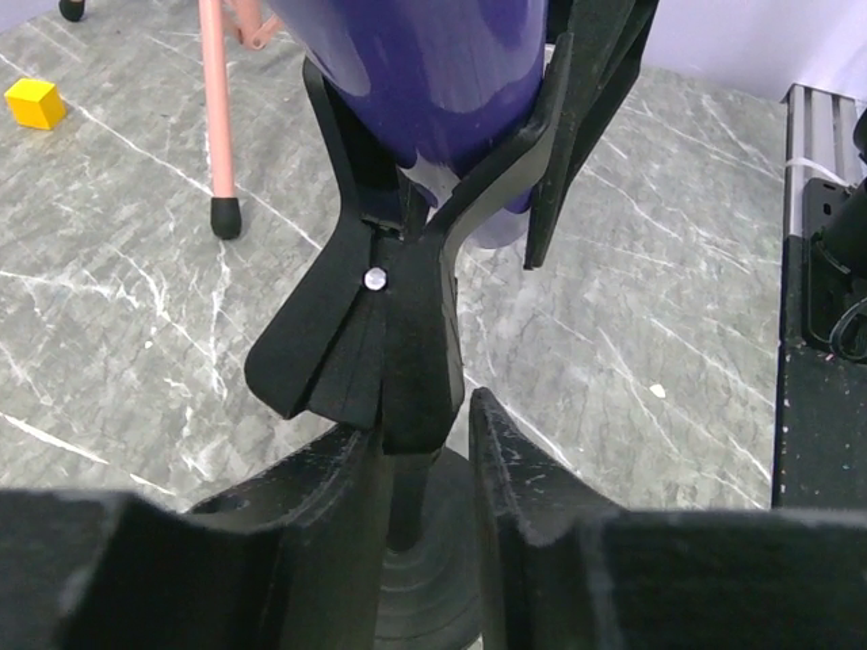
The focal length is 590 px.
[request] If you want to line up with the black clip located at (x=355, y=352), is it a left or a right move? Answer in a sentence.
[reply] To reach the black clip located at (x=355, y=352), the hand has to go left.
